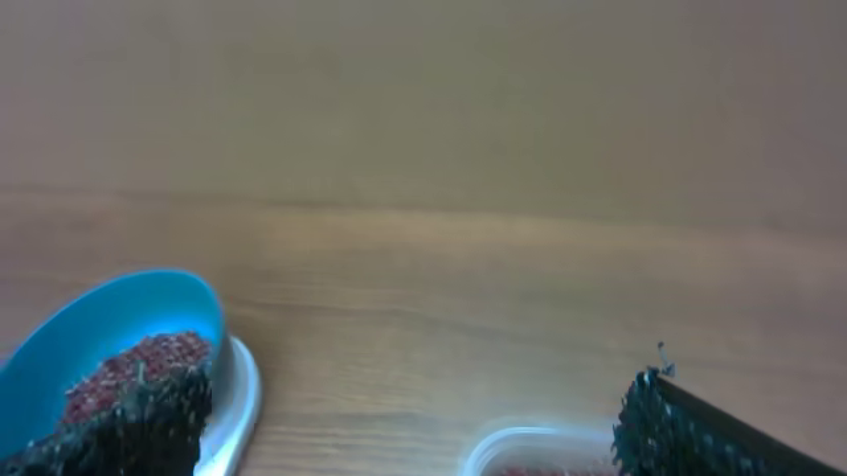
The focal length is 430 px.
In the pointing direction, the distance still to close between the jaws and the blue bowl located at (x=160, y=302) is 25.0 cm.
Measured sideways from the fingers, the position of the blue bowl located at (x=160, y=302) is 23.4 cm left.
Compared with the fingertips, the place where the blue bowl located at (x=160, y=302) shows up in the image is higher.
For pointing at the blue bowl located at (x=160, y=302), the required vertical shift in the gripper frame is down.
